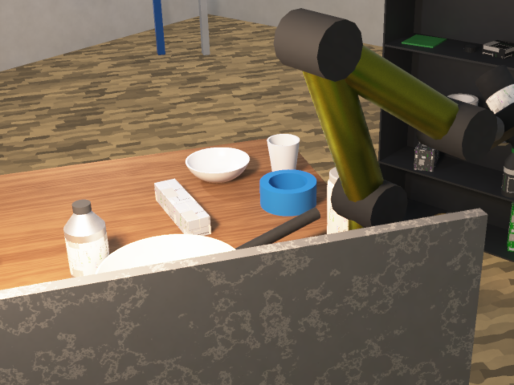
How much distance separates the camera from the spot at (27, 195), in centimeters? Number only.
163
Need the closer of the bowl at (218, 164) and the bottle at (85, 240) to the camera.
bottle
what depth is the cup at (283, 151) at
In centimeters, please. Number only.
162
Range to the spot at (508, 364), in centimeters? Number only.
205
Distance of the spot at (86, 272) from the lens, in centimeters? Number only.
129
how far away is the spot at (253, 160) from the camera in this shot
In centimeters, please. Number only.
175
